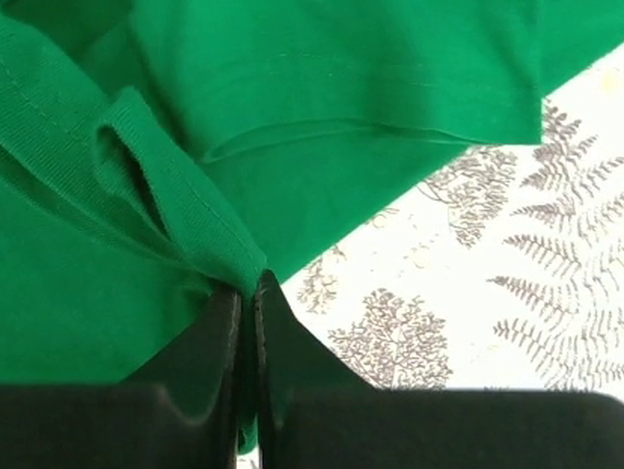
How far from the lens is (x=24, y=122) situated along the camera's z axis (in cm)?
12.7

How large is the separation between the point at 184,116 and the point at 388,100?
7.3cm

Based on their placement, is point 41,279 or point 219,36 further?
point 219,36

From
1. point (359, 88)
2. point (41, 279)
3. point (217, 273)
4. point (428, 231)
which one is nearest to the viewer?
point (217, 273)

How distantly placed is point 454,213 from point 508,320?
2.27 inches

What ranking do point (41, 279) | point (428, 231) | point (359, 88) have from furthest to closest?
point (428, 231)
point (359, 88)
point (41, 279)

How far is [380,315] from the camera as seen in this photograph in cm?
25.0

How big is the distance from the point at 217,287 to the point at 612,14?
216 mm

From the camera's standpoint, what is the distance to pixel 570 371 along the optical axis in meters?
0.292

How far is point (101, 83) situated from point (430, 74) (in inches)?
4.47

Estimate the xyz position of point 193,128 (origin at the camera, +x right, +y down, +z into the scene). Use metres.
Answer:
(-0.040, -0.035, 0.194)

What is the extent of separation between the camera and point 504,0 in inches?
8.93

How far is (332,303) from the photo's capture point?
241 mm

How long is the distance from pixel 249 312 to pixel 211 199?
0.029 meters

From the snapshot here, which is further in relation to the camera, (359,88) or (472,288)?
(472,288)

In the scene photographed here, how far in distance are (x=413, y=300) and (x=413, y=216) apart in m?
0.036

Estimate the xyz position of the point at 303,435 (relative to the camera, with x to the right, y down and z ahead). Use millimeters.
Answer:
(-1, 12, 36)

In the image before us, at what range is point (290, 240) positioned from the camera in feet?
0.740

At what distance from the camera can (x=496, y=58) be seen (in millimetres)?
231

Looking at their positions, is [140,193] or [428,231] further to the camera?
[428,231]

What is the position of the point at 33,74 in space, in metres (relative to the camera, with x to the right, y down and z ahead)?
(-0.063, -0.036, 0.127)

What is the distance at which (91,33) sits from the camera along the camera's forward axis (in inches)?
7.32

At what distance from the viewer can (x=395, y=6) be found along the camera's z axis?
0.210m
